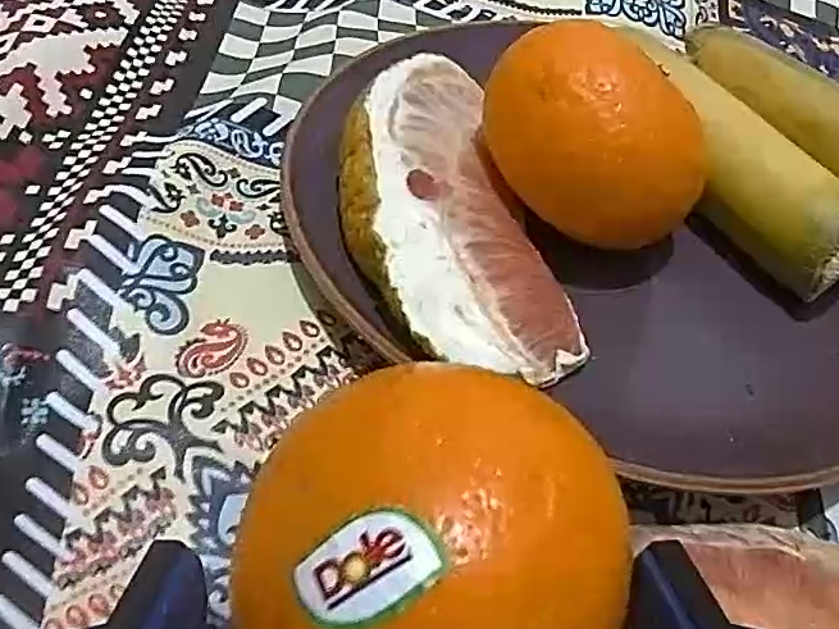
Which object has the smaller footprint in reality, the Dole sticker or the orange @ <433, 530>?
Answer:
the Dole sticker
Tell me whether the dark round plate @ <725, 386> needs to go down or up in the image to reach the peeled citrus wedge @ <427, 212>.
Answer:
up
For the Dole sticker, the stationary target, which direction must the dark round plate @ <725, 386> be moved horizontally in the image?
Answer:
left
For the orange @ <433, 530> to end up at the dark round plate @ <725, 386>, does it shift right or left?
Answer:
right
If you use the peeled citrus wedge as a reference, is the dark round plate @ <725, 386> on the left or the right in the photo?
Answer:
right
